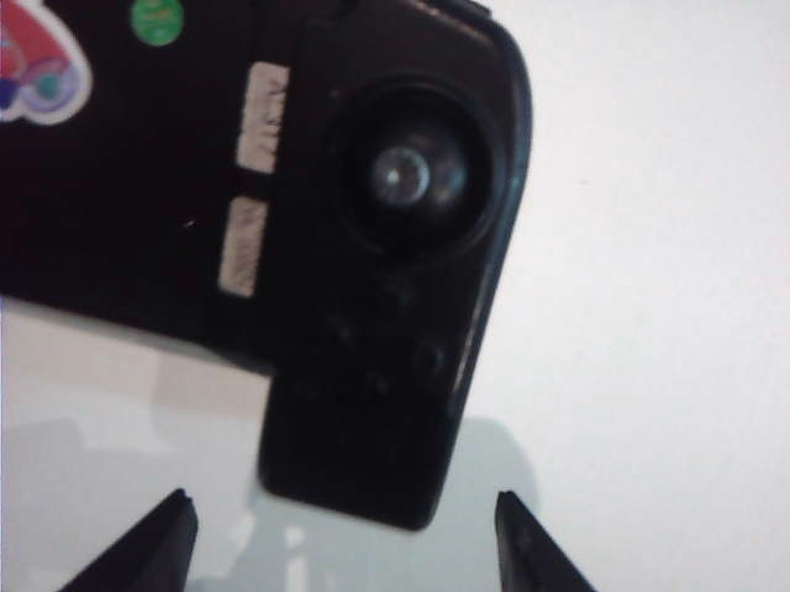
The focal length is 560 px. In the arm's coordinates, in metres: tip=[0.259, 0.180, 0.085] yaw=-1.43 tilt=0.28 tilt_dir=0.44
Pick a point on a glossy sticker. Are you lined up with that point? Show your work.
Glossy sticker: at (157, 19)
Going straight down, the gripper lands at: (370, 442)
Offset right in the image ~ -0.044 m
Offset up in the image ~ 0.083 m
Image right, in the arm's axes = (cos(yaw), sin(yaw)) = (cos(-1.43), sin(-1.43)) = (0.140, -0.990)
Image up, in the arm's axes = (-sin(yaw), cos(yaw)) = (0.990, 0.140)
Move = offset right * image right + offset up * image up = -0.044 * (0.140, -0.990) + 0.083 * (0.990, 0.140) = (0.076, 0.055) m
New position = tip + move = (0.259, 0.180) + (0.076, 0.055) = (0.335, 0.235) m
Length of the move = sqrt(0.076**2 + 0.055**2) = 0.094 m
Lined up (within 0.02 m)? 0.094 >= 0.02, so no
